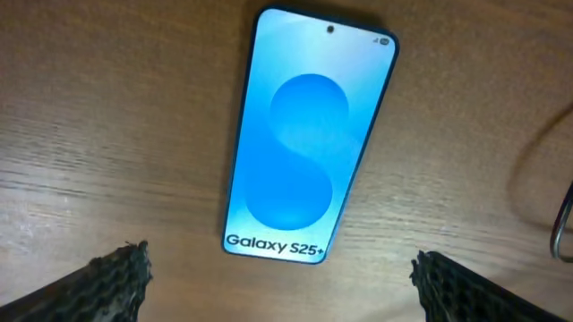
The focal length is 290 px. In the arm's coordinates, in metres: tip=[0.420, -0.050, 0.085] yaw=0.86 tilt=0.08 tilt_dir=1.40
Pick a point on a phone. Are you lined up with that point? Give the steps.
Phone: pixel (323, 59)
Spot straight below the gripper: (275, 161)
Gap right in the image ≈ 0.026 m
Gap up in the image ≈ 0.058 m
Image right, in the arm's axes = (cos(yaw), sin(yaw)) = (cos(0.86), sin(0.86)) = (0.652, 0.758)
Image up, in the arm's axes = (-sin(yaw), cos(yaw)) = (-0.758, 0.652)
Move = gap right · image right + gap up · image up = 0.026 · (0.652, 0.758) + 0.058 · (-0.758, 0.652) = (-0.027, 0.058) m
Goal = tip + move = (0.420, -0.050) + (-0.027, 0.058) = (0.393, 0.008) m
Distance to move = √((-0.027)² + 0.058²) = 0.064 m
Lined up (within 0.02 m)? 0.064 ≥ 0.02, so no
